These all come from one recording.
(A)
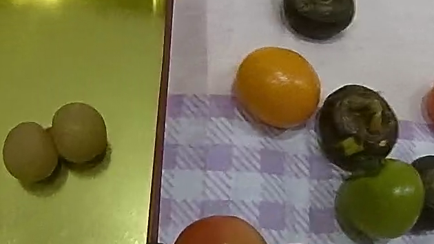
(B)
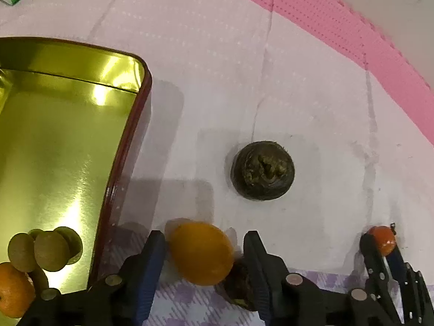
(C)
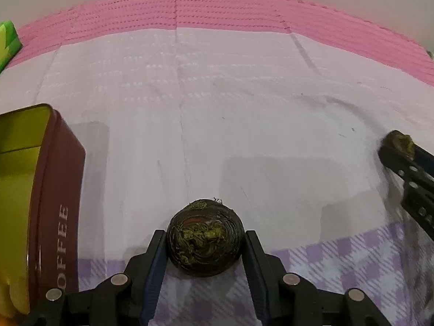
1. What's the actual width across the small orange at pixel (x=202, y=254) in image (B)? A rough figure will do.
3 centimetres
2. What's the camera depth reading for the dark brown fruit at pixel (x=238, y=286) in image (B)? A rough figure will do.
It's roughly 13 centimetres from the lens.
